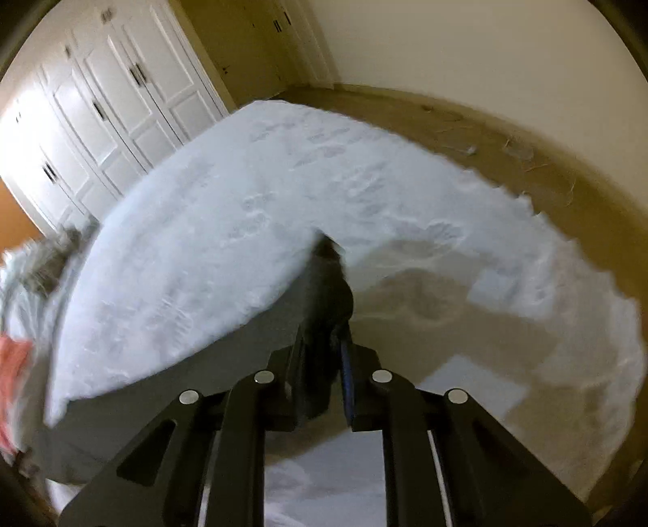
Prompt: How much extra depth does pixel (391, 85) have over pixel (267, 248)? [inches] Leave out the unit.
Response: 51.7

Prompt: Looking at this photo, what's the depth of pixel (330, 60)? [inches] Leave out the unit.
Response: 76.1

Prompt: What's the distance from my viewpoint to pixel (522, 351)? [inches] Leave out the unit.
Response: 4.8

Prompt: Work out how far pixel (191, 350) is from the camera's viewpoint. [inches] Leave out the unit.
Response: 9.3

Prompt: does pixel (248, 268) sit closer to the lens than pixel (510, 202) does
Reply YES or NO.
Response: NO

